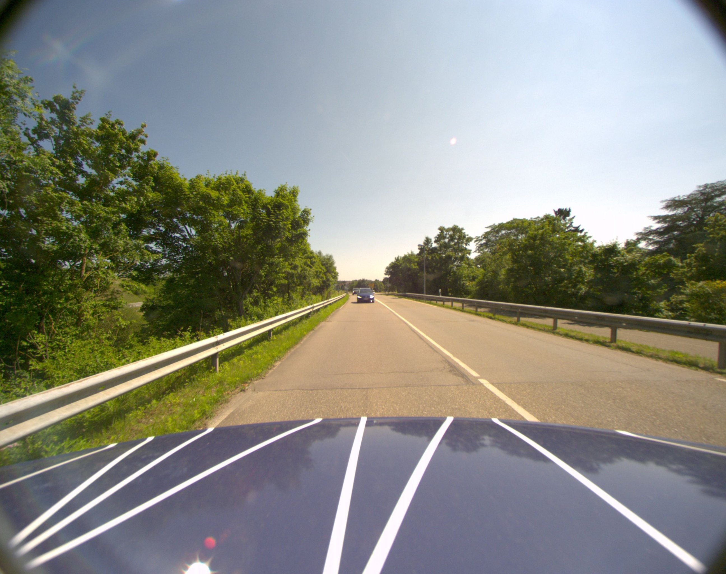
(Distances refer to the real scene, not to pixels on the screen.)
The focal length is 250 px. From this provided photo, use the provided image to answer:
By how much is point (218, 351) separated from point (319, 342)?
11.4 feet

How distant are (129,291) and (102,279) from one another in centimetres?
73

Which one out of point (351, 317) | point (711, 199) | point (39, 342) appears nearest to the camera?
point (39, 342)

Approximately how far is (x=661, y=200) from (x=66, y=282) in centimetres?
7395

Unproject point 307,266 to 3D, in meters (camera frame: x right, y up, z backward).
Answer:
(-6.26, 2.59, -28.15)

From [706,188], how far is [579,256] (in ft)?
161

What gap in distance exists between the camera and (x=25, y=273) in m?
6.22

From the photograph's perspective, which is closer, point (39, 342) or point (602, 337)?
point (39, 342)

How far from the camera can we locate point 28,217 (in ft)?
19.5

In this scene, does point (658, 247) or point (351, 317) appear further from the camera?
point (658, 247)

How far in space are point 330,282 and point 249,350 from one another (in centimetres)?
4403

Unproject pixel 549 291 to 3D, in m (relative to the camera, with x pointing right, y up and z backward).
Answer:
(12.85, -0.11, -17.71)

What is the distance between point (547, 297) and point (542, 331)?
11.0 meters

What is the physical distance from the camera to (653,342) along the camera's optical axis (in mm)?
8006

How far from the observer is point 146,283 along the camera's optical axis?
497 inches

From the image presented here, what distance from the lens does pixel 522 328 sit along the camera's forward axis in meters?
9.15

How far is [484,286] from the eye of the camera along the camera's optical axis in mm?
25032

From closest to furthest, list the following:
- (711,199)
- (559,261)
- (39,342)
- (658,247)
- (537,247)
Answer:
(39,342), (559,261), (537,247), (711,199), (658,247)

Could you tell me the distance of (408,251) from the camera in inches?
2300

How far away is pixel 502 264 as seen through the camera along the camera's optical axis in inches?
939

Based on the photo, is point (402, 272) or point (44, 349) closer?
point (44, 349)

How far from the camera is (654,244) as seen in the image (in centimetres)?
5037

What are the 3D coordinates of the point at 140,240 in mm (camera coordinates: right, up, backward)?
(-9328, 2039, -10632)
